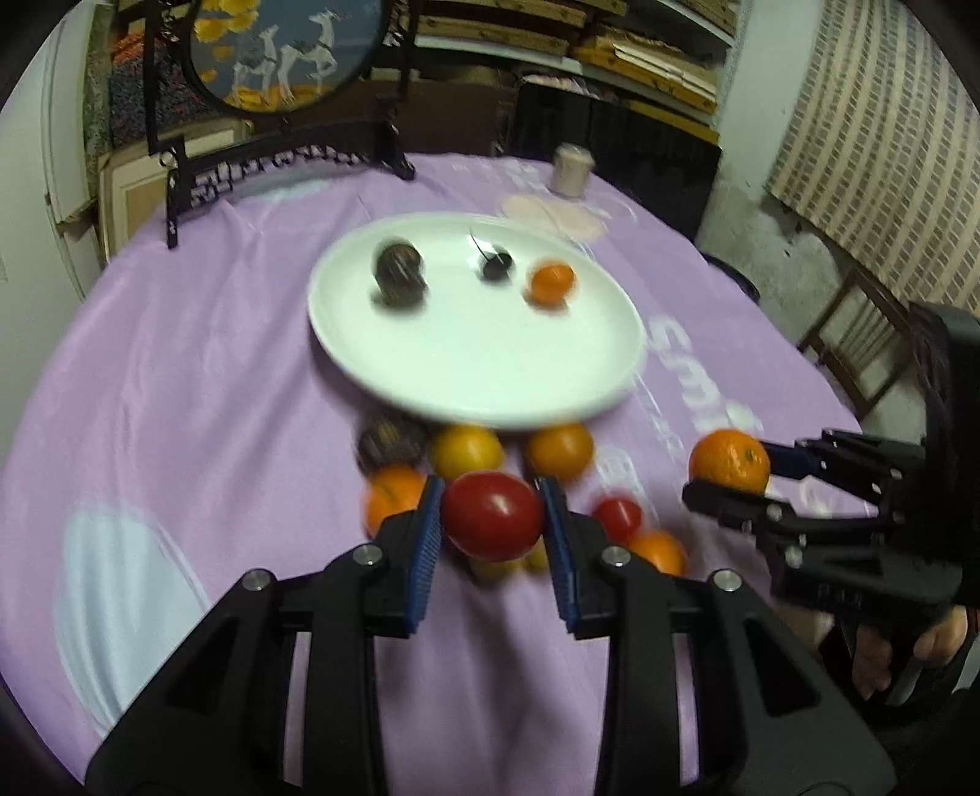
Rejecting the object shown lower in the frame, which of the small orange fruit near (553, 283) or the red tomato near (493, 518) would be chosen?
the small orange fruit
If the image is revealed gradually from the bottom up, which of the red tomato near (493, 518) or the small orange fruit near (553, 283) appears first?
the red tomato
